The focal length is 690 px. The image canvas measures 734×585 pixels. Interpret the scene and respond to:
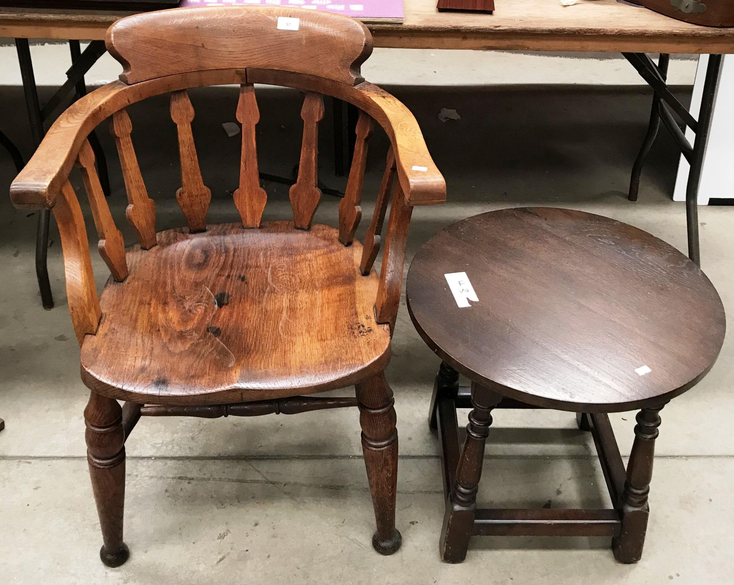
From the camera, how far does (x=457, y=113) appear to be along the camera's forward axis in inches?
123

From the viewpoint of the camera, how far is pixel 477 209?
2.44 metres

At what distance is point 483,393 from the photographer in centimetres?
110

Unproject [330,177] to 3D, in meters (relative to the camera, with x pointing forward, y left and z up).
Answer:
(2.63, 0.14, 0.44)

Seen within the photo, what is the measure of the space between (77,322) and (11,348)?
2.84ft

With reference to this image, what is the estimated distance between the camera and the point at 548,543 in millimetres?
1380

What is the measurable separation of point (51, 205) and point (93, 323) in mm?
235

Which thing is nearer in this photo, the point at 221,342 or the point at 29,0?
the point at 221,342

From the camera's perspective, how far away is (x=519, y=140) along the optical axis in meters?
2.91

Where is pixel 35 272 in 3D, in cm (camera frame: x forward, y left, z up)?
(207, 100, 6)

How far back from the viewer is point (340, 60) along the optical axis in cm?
125

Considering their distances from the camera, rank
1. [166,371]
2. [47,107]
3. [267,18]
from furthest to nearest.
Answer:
[47,107], [267,18], [166,371]

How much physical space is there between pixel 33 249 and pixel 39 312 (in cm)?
34

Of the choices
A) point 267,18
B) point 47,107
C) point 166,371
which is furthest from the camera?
point 47,107

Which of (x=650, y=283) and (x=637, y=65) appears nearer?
(x=650, y=283)

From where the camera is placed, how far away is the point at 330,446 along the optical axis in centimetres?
157

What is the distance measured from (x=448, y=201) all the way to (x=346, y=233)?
4.02 ft

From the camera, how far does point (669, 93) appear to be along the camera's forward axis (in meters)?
1.94

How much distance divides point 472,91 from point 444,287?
93.1 inches

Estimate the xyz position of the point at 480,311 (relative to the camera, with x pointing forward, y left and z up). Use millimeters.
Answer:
(1148, -189, -31)

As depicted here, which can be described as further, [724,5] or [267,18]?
[724,5]

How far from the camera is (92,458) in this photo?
1.17 m

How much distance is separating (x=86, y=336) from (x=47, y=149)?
0.97 feet
